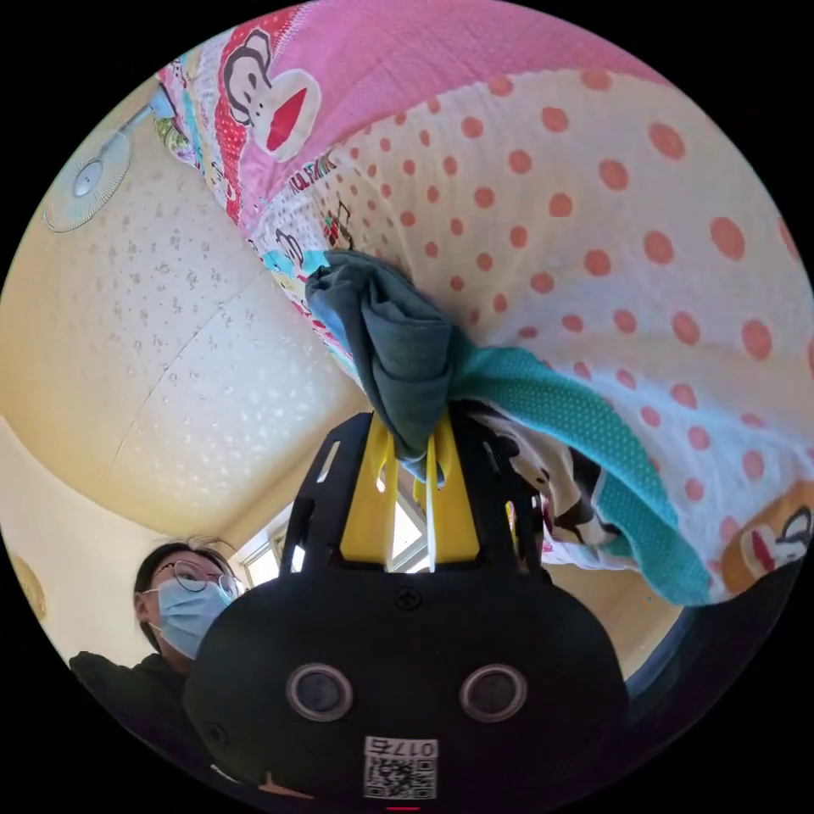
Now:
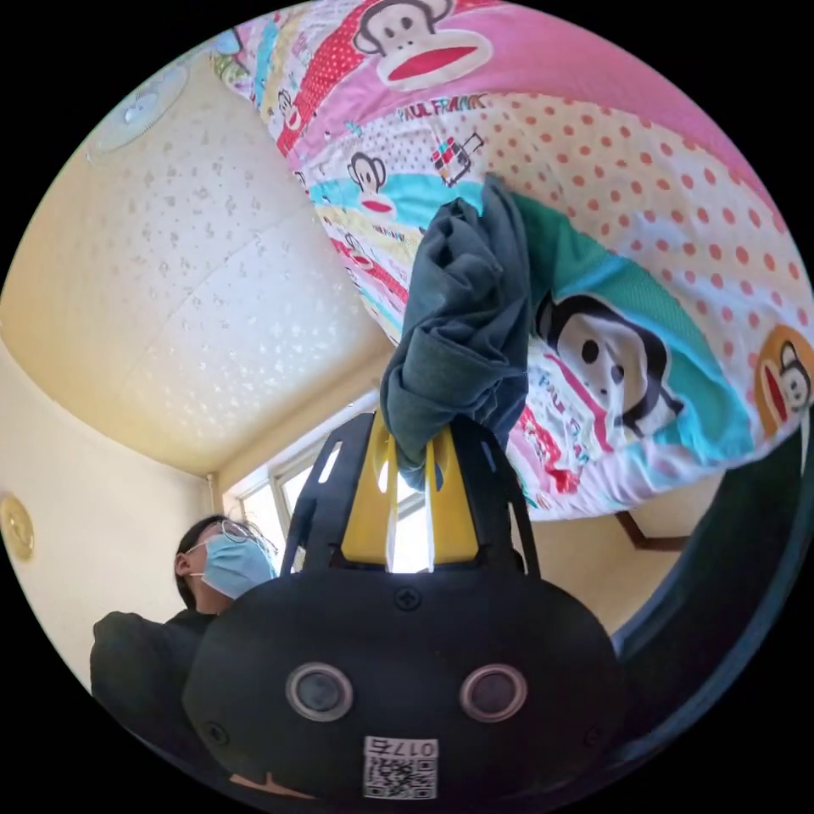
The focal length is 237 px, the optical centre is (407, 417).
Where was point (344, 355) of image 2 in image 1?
[326, 412]
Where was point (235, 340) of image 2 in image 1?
[216, 411]
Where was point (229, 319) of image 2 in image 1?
[207, 391]
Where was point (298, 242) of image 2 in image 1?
[261, 309]
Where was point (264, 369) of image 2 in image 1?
[249, 436]
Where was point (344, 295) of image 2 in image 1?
[315, 355]
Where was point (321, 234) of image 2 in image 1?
[283, 298]
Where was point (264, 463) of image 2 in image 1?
[262, 527]
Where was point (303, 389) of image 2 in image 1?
[290, 451]
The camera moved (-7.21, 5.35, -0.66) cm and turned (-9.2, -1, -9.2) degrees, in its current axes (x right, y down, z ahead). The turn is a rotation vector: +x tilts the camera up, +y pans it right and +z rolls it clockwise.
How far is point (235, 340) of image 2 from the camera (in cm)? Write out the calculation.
Same point in image 1: (216, 411)
Lens distortion: too large to triangulate
Depth: about 113.0 cm
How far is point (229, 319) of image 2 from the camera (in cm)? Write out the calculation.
Same point in image 1: (207, 391)
Lens distortion: too large to triangulate
Depth: about 101.6 cm
